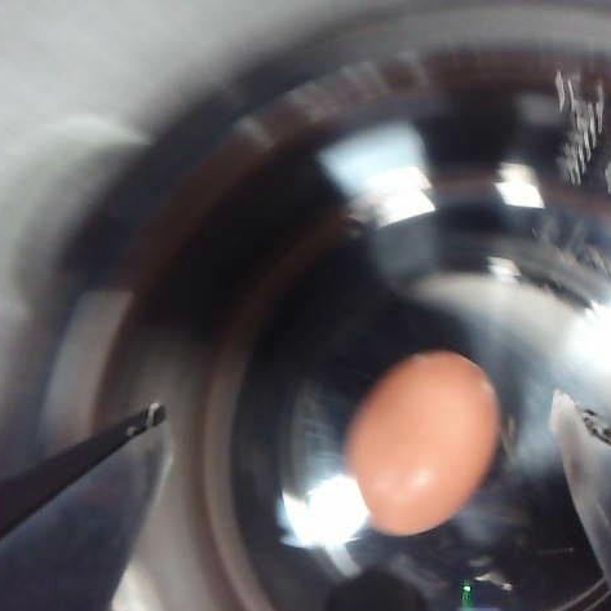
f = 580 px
- What does the brown egg measure across (centimeters)? Roughly is fine.
- about 4 cm
